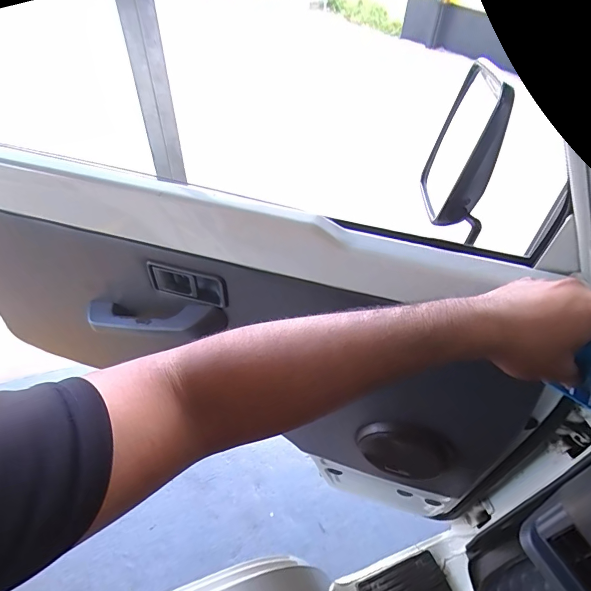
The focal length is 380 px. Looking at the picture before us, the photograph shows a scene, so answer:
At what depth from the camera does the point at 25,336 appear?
712 millimetres

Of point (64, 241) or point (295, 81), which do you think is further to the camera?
point (64, 241)

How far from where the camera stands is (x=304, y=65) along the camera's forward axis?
415 millimetres

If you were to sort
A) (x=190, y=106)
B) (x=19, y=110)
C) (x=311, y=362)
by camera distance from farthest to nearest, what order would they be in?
1. (x=19, y=110)
2. (x=190, y=106)
3. (x=311, y=362)

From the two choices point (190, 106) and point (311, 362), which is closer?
point (311, 362)

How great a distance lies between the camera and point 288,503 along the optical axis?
1543mm

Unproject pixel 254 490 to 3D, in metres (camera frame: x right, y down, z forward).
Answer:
(-0.166, 0.783, 1.528)

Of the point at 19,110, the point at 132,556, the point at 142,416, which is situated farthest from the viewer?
the point at 132,556

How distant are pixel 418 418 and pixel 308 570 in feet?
1.128

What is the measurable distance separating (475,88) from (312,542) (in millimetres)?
1525

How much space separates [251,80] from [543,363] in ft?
1.194

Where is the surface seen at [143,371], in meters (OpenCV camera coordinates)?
(-0.102, 0.051, 0.256)

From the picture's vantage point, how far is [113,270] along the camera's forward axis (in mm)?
579

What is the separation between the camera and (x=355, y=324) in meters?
0.295

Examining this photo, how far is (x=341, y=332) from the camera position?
29.0cm

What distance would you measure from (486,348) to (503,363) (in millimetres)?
28

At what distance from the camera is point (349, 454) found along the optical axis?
2.592 ft

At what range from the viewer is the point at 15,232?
0.552m

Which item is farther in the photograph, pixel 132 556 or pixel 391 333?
pixel 132 556

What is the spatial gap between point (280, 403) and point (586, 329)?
0.239 meters

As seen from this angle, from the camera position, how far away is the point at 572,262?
0.404 meters

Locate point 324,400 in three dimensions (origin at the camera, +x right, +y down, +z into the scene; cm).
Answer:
(2.2, 8.0, 28.9)

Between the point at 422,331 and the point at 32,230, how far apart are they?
55.1 centimetres
